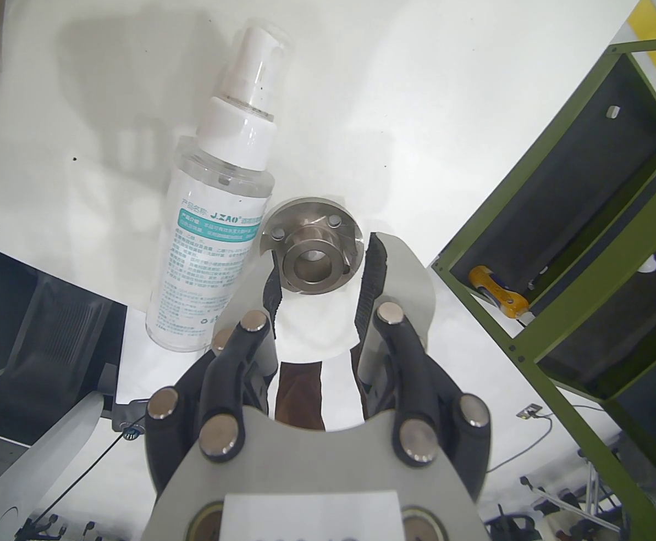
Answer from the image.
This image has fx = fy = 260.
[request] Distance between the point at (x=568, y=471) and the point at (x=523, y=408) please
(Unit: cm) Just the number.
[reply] 153.4
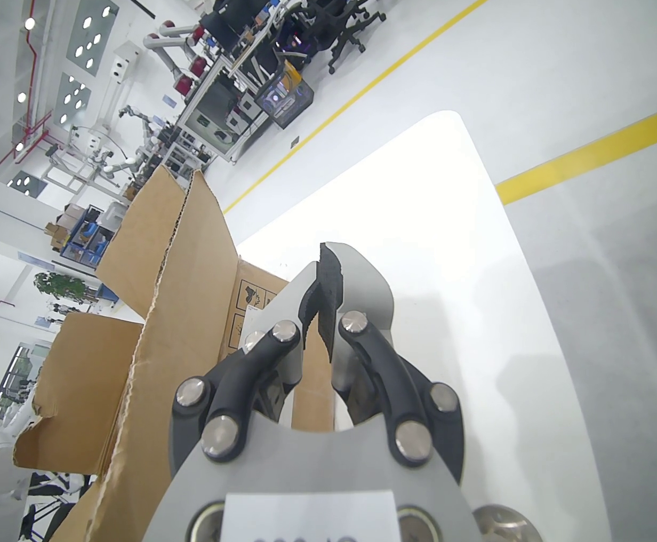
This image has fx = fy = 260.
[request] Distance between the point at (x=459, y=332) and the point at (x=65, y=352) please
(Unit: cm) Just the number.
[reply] 55.1
